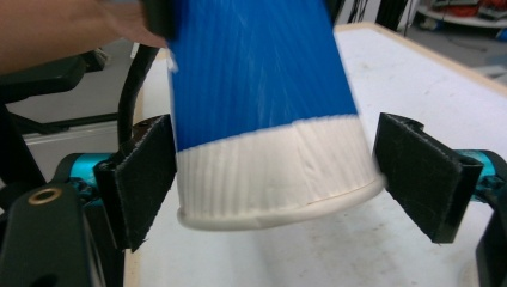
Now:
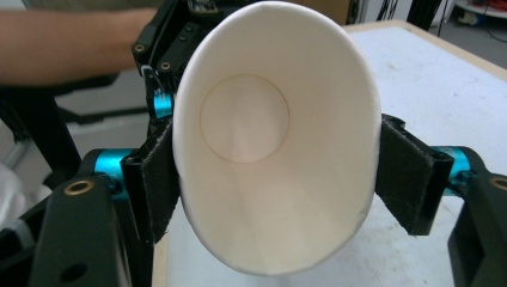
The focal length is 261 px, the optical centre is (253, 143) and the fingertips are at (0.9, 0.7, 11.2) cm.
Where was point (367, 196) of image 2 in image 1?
[375, 193]
